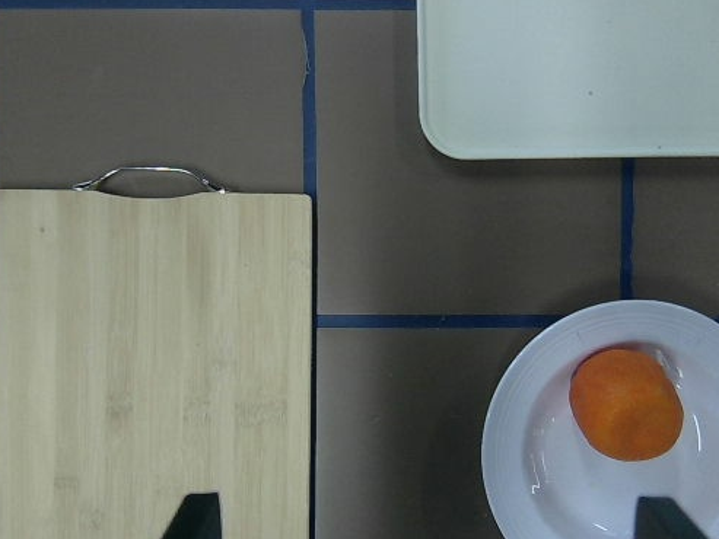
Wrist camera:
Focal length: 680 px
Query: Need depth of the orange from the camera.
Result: The camera is 44.1 cm from the orange.
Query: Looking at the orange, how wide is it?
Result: Somewhere near 6.8 cm.
